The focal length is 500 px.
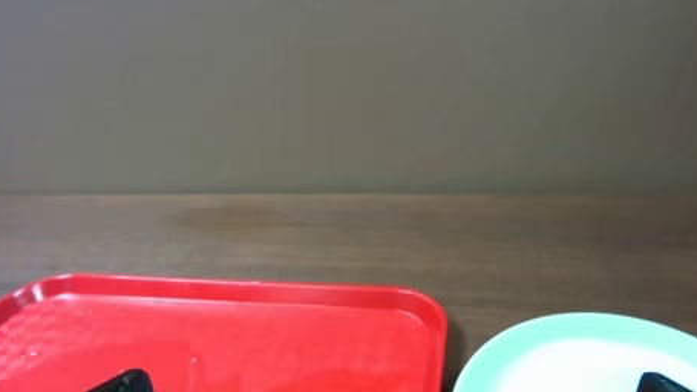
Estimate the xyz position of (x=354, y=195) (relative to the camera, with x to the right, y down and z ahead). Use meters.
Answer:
(0.009, -0.001, 0.634)

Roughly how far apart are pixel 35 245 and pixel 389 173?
0.42 metres

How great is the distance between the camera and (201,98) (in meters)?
0.65

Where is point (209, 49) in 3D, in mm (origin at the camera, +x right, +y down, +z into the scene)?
(-166, -175, 620)

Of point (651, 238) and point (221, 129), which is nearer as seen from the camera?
point (651, 238)

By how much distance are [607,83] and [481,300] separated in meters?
0.30

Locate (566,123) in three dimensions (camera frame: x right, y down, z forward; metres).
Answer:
(0.252, -0.084, 0.557)

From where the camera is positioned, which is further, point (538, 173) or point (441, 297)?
point (538, 173)

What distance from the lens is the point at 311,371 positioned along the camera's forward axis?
354 mm

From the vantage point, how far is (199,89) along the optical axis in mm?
644

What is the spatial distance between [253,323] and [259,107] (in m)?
0.31

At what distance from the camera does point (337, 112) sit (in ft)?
2.02

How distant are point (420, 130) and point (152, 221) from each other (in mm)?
342

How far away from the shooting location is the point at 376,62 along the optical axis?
57.9 centimetres

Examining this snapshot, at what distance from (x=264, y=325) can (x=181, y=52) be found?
37.9cm

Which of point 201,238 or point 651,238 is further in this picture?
point 201,238

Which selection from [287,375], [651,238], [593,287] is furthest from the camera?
[651,238]

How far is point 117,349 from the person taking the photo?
1.323 feet

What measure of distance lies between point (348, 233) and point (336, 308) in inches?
5.47

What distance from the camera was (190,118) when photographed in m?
0.67

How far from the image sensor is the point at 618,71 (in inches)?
20.57

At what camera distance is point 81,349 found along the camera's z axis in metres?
0.41

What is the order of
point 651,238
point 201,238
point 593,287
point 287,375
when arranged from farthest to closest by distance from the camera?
1. point 201,238
2. point 651,238
3. point 593,287
4. point 287,375
